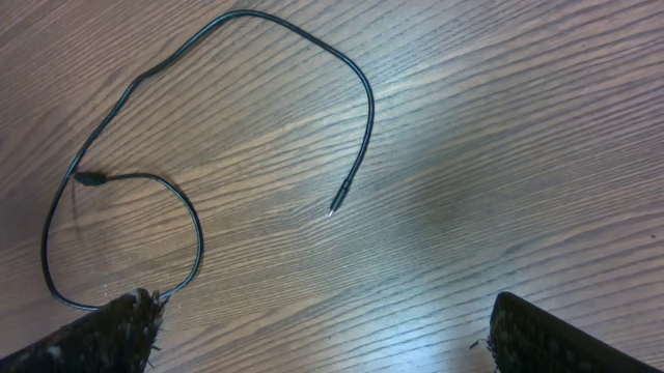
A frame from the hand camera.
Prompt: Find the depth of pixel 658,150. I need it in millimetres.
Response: The camera is 245 mm from pixel 658,150.

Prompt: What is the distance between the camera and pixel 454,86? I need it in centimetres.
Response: 26.8 cm from the camera.

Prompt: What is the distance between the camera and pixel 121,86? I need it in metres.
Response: It's 0.340 m away.

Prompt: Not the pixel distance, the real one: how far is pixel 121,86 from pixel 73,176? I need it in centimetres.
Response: About 12.3 cm apart.

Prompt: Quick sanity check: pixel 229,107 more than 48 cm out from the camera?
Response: No

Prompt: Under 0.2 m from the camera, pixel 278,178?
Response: No

